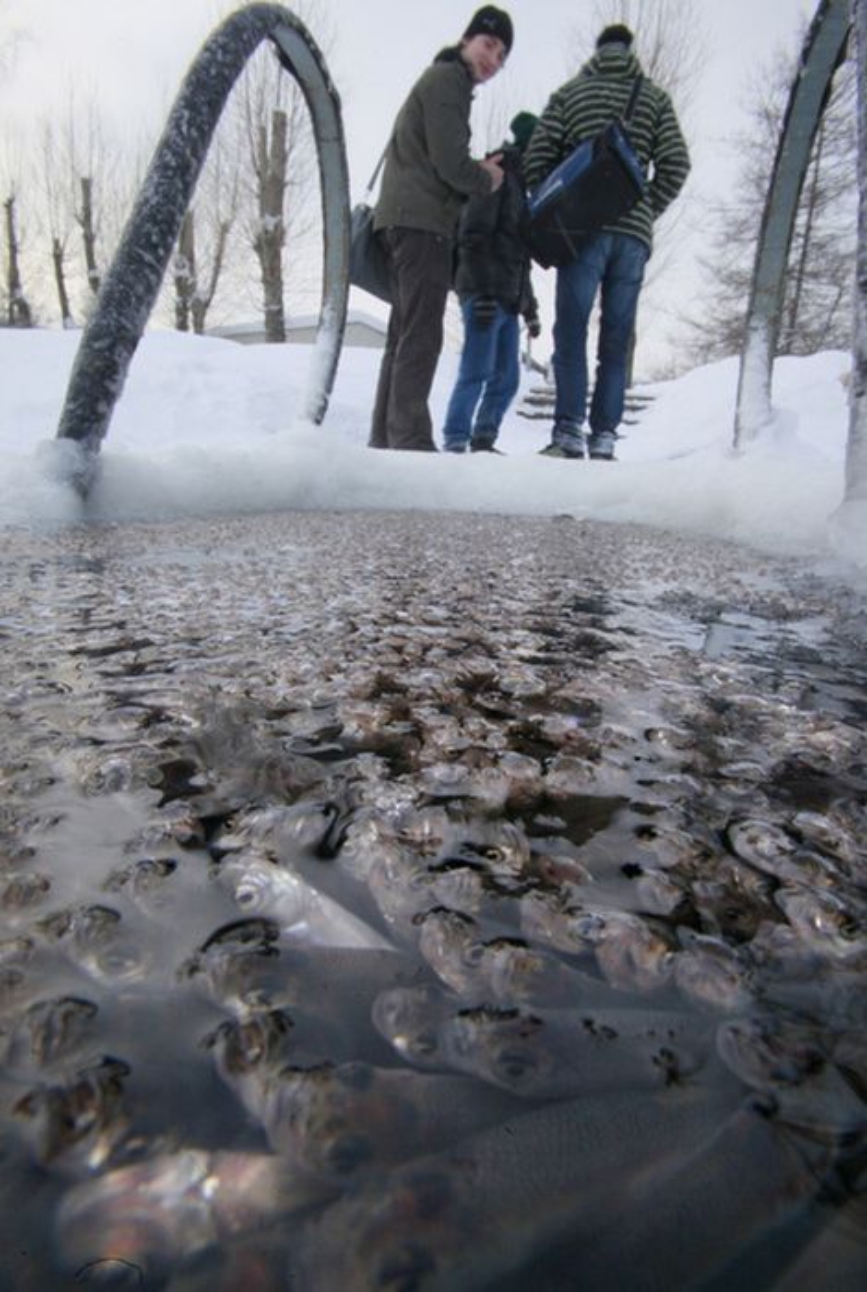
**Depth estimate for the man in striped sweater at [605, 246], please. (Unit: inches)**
roughly 150.5in

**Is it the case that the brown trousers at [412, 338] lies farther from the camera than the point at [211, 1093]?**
yes

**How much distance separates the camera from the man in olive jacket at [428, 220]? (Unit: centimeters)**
roughly 377.9cm

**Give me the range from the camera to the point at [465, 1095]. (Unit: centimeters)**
roughly 94.4cm

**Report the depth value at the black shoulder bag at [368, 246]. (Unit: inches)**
roughly 163.3in

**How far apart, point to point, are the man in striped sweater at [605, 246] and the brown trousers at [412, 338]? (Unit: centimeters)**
roughly 84.0cm

